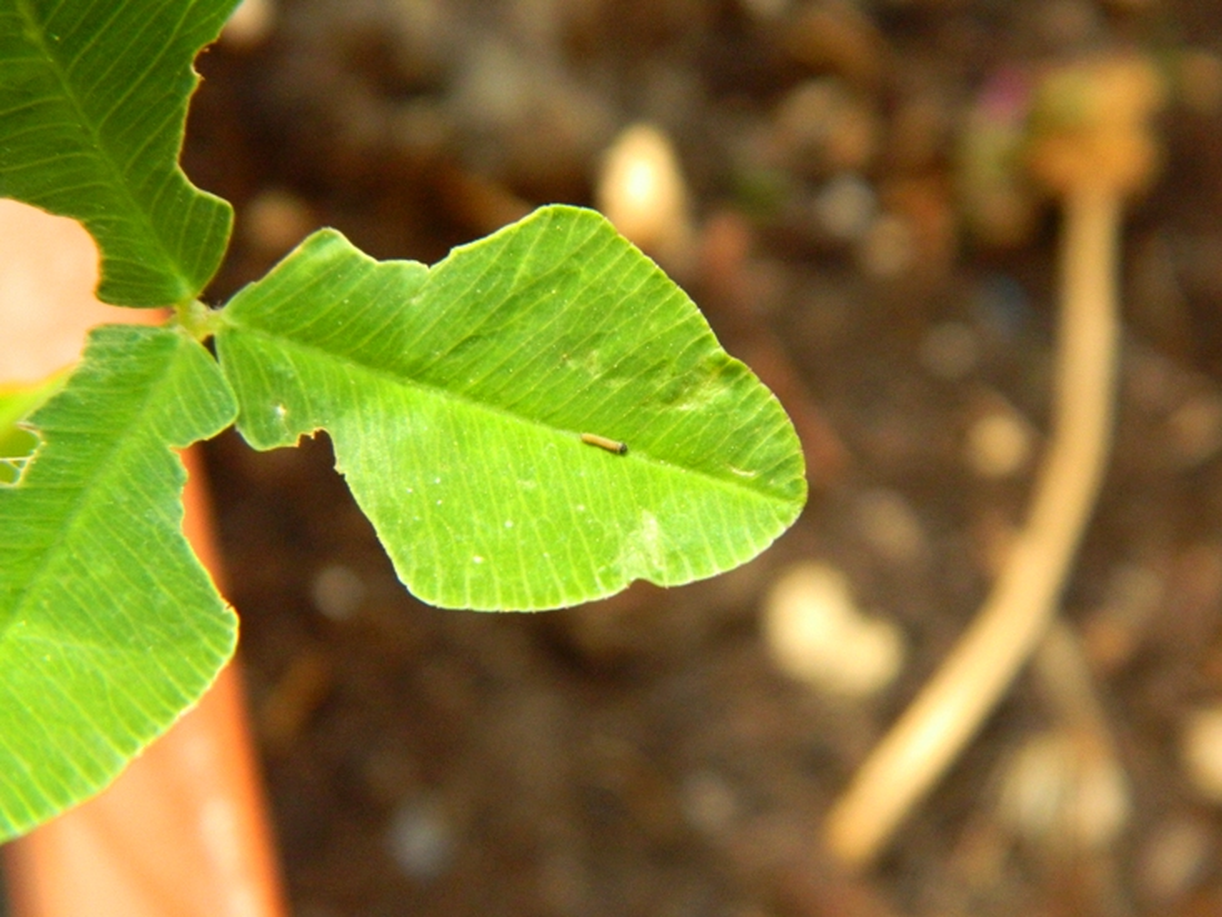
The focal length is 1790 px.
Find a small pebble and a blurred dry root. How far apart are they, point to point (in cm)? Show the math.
Small pebble: pixel (647, 194), depth ≈ 9.1 cm
Blurred dry root: pixel (1072, 471), depth ≈ 9.8 cm
Difference in the image plane ≈ 2.7 cm
Depth difference = 9.8 − 9.1 = 0.7 cm
Total distance = √(difference in the image plane² + depth difference²) = √(2.7² + 0.7²) = 2.8 cm
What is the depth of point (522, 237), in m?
0.047
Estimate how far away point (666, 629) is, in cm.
9.0
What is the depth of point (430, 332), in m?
0.047
